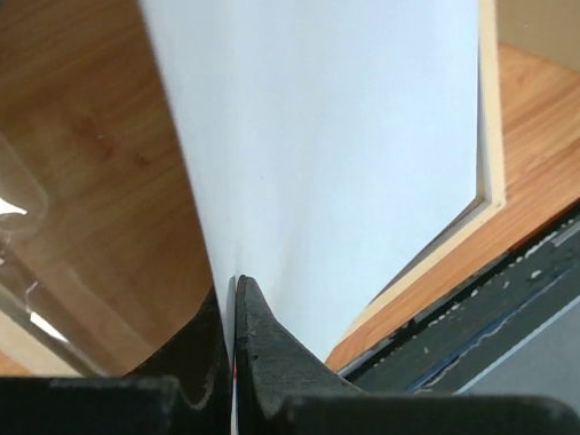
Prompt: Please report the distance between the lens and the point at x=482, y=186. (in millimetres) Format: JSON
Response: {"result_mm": 409}

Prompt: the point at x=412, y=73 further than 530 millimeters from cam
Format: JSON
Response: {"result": false}

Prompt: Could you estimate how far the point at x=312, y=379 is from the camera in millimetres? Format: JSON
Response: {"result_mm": 75}

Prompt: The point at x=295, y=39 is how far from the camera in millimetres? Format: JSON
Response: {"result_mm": 251}

